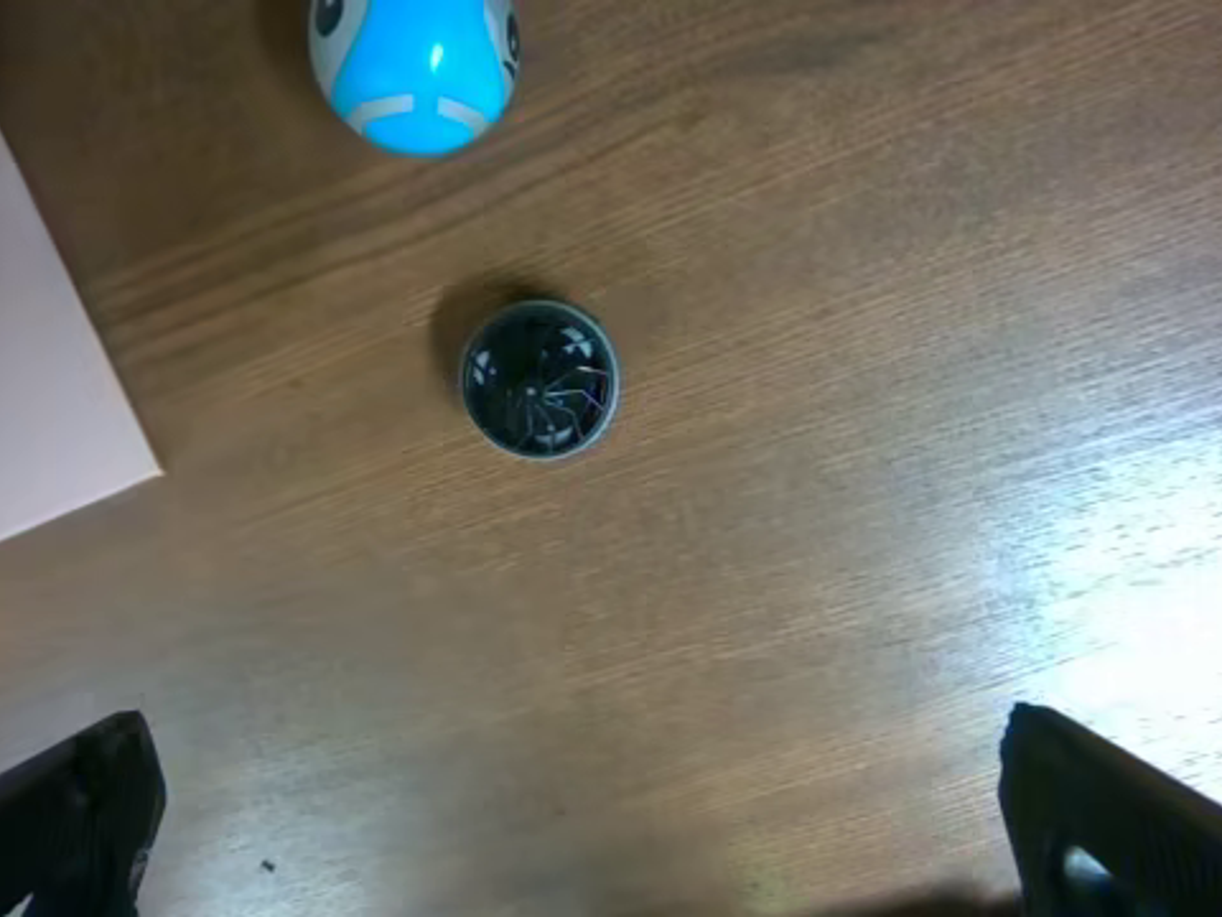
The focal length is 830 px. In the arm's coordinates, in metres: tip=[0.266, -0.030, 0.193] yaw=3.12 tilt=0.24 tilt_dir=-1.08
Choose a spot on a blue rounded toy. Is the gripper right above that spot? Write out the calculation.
Blue rounded toy: at (416, 59)
Where the gripper would land: (630, 431)
Gap right in the image: about -0.056 m
Gap up in the image: about 0.110 m
Image right, in the arm's axes = (cos(yaw), sin(yaw)) = (cos(3.12), sin(3.12)) = (-1.000, 0.022)
Image up, in the arm's axes = (-sin(yaw), cos(yaw)) = (-0.022, -1.000)
Move = gap right * image right + gap up * image up = -0.056 * (-1.000, 0.022) + 0.110 * (-0.022, -1.000) = (0.054, -0.111) m
New position = tip + move = (0.266, -0.030) + (0.054, -0.111) = (0.320, -0.141) m
Length of the move = sqrt(0.054^2 + (-0.111)^2) = 0.123 m
Lined up (within 0.02 m)? 0.123 >= 0.02, so no
